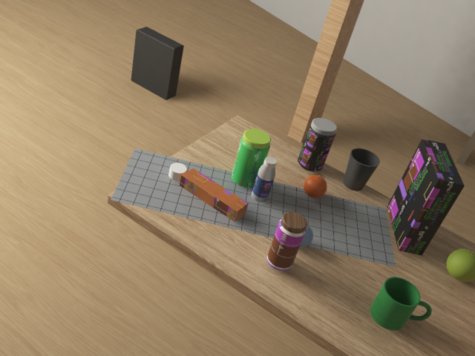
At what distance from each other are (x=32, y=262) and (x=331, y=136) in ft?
3.671

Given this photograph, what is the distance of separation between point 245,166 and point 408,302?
0.500 meters

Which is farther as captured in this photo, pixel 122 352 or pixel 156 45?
pixel 156 45

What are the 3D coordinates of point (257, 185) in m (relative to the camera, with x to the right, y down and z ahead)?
(0.051, 0.018, 1.339)

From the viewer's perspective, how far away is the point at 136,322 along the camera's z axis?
1.751m

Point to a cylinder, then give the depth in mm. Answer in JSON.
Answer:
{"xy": [177, 171], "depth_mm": 1346}

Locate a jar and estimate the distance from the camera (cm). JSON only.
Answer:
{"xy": [250, 157], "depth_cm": 133.3}

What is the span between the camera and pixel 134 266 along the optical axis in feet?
6.341

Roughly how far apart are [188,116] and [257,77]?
717 millimetres

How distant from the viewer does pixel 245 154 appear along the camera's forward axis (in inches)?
52.55

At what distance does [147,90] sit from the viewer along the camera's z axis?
9.576 feet

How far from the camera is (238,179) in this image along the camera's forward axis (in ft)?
4.535

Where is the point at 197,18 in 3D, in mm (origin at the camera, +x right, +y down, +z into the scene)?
(-291, -1152, 3854)

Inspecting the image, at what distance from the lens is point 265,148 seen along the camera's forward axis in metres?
1.330

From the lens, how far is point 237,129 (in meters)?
1.612

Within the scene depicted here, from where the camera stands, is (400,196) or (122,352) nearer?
(400,196)

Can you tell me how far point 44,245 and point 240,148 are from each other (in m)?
0.955

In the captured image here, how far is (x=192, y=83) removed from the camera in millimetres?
3086

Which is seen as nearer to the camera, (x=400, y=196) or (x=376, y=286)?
(x=376, y=286)
